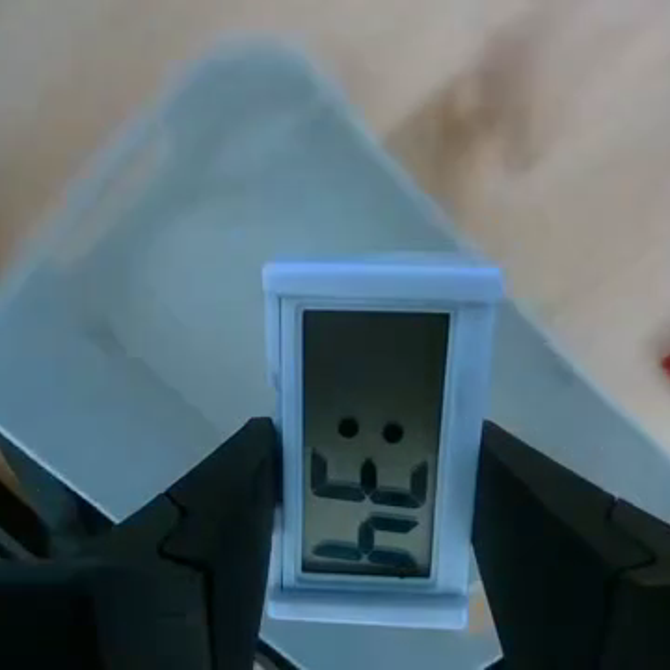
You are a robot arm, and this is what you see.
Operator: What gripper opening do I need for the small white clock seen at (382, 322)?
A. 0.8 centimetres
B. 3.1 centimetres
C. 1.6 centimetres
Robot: B
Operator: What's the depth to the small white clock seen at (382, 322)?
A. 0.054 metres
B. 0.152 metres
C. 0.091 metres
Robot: C
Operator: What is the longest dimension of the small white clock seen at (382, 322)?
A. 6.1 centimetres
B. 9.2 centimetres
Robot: A
